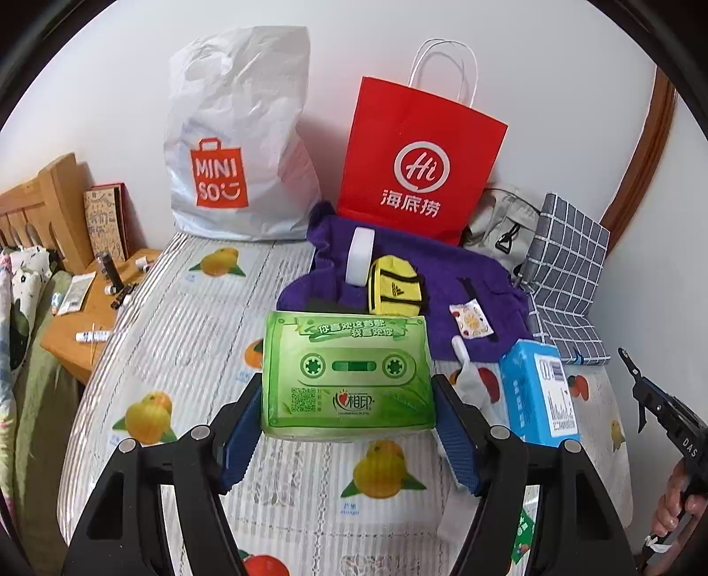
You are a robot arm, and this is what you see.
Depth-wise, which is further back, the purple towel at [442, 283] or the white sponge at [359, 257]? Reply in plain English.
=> Comparing the white sponge at [359, 257] and the purple towel at [442, 283], the more distant object is the purple towel.
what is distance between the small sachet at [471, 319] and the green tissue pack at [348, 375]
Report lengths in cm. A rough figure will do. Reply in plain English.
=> The distance separating the small sachet at [471, 319] and the green tissue pack at [348, 375] is roughly 34 centimetres.
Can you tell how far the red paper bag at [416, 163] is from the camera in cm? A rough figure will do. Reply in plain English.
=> The image puts the red paper bag at [416, 163] at a depth of 36 centimetres.
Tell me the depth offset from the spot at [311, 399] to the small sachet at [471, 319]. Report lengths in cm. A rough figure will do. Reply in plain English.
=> The depth gap between the spot at [311, 399] and the farther small sachet at [471, 319] is 29 centimetres.
